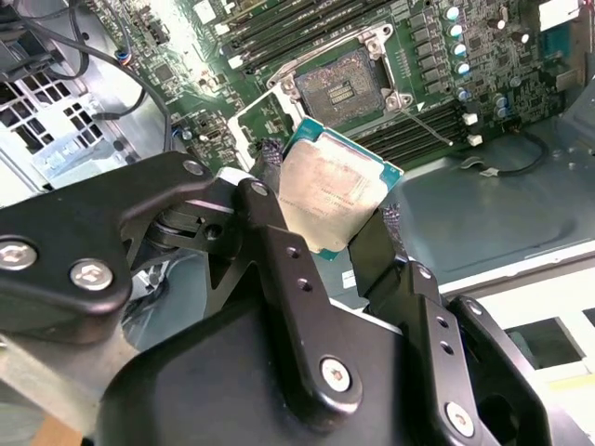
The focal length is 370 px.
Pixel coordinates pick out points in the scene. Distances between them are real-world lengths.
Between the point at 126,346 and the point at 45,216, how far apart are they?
28mm

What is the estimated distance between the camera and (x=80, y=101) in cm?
31.3

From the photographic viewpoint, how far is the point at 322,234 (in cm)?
15.4

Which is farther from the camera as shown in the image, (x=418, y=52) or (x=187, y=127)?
(x=187, y=127)

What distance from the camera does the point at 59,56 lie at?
30.0 centimetres

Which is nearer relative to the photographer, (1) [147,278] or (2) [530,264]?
(2) [530,264]

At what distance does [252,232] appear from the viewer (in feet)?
0.305

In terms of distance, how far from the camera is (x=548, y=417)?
0.080 meters

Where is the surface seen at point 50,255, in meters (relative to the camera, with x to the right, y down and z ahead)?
(-0.040, 0.006, 0.060)

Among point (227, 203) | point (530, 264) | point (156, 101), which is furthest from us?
point (156, 101)

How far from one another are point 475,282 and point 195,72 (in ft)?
0.820

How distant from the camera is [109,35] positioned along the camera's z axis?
277 mm

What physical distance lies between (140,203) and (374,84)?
251 mm

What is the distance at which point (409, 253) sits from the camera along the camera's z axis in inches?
10.14

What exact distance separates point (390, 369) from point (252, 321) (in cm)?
3.2

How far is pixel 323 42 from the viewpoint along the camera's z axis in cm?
27.3

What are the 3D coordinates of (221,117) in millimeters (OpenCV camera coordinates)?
(-62, -87, 311)

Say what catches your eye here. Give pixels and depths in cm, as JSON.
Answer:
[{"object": "thin locking lever", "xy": [442, 137], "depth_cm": 31.2}, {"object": "cpu", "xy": [337, 197], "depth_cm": 14.4}]
